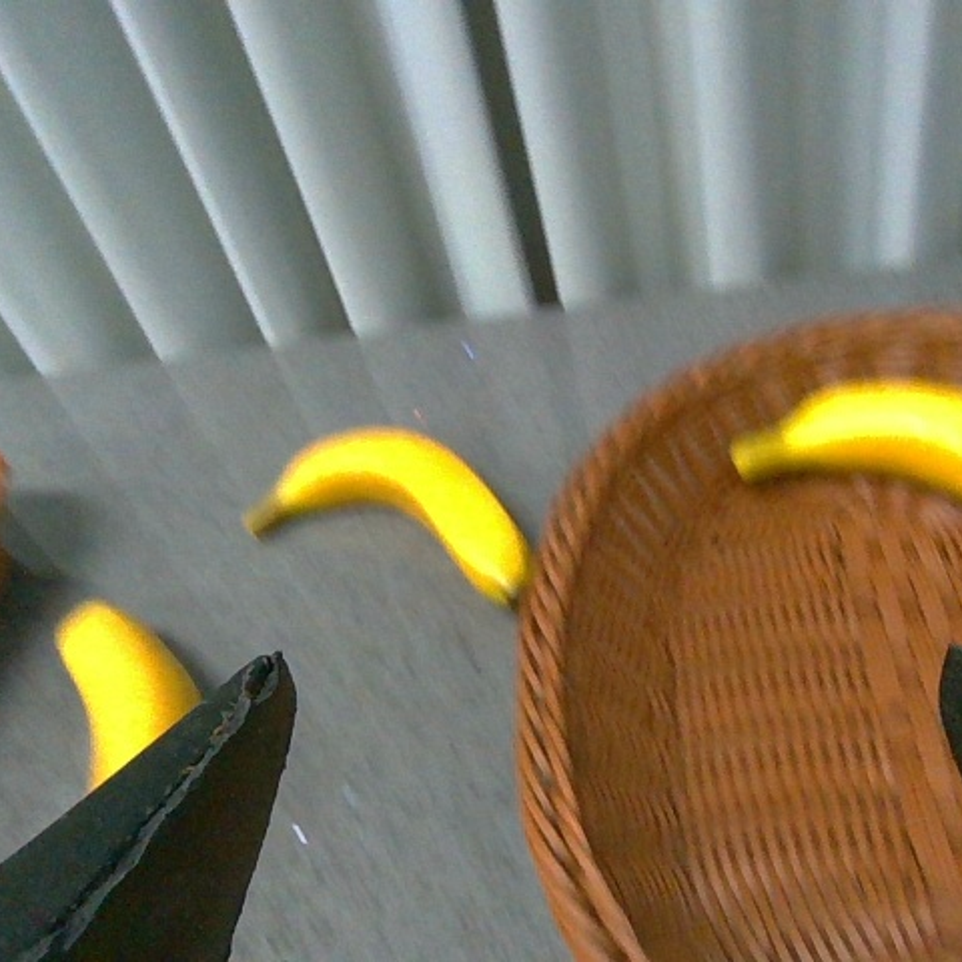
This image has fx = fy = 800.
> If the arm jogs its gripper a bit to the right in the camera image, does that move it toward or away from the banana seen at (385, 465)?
Away from.
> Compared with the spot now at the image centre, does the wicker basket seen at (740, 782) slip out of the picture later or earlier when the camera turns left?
Earlier.
